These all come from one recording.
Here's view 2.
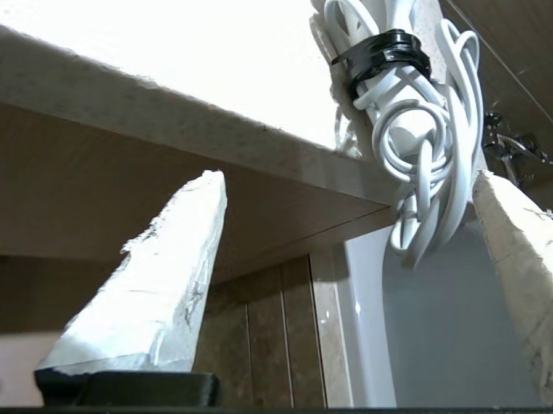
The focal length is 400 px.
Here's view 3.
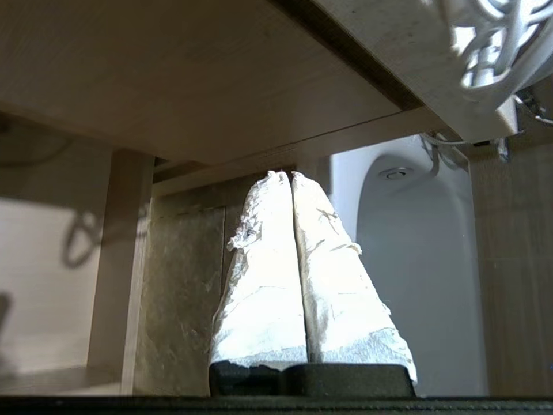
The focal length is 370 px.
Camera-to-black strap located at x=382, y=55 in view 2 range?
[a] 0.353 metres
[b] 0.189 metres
[b]

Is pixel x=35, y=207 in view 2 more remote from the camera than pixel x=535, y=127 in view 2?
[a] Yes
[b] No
[b]

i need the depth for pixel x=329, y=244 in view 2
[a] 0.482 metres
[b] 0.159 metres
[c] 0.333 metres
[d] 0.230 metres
[a]

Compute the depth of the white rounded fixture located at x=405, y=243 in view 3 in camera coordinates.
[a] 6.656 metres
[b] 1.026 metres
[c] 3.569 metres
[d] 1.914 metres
[b]

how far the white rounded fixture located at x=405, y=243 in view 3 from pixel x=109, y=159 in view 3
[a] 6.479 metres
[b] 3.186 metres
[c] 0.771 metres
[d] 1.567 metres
[c]

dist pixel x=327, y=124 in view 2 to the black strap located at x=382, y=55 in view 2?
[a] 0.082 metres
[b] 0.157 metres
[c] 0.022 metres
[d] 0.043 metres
[d]

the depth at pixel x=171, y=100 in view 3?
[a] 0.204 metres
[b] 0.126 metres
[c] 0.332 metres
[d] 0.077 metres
[c]

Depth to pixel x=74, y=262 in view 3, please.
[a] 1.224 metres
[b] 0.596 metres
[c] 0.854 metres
[b]

